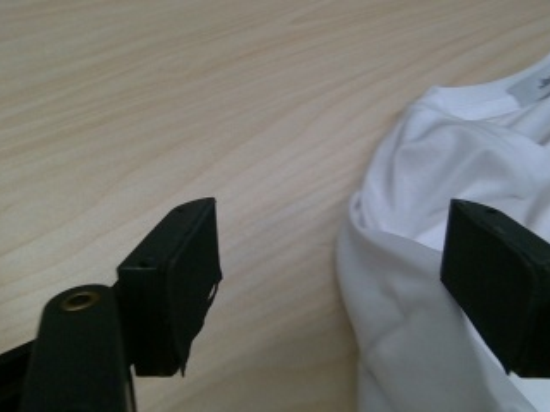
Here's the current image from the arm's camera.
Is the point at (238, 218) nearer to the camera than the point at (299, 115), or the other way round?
the point at (238, 218)
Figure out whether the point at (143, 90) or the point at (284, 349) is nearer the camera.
the point at (284, 349)
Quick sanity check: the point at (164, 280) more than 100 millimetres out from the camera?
no
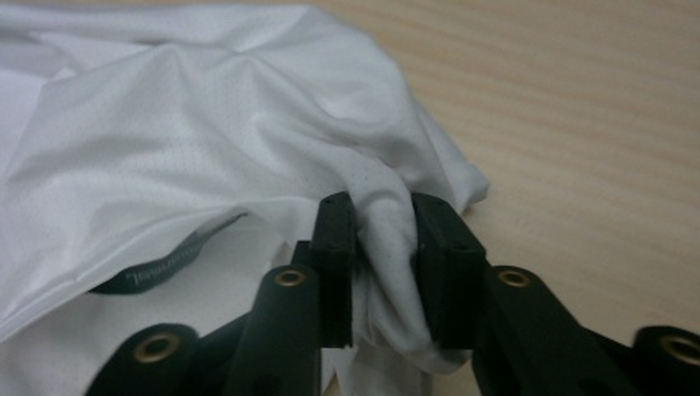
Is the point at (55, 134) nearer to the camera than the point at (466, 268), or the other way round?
the point at (466, 268)
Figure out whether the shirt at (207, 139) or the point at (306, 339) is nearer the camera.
the point at (306, 339)
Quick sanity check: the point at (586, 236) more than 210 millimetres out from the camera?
no
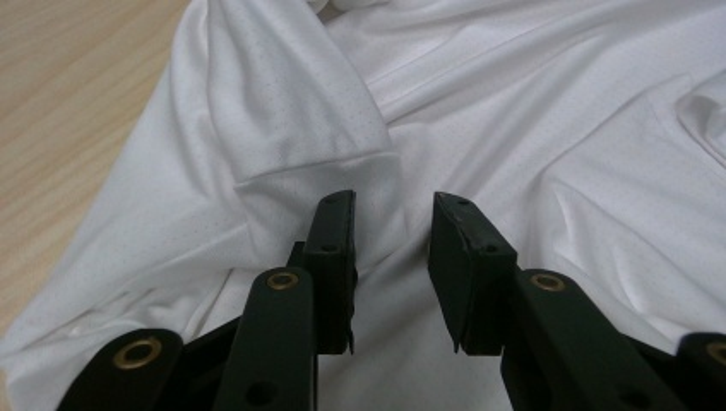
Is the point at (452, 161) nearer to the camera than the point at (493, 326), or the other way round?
the point at (493, 326)
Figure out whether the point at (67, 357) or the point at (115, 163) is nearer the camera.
the point at (67, 357)
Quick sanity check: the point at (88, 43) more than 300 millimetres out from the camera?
no
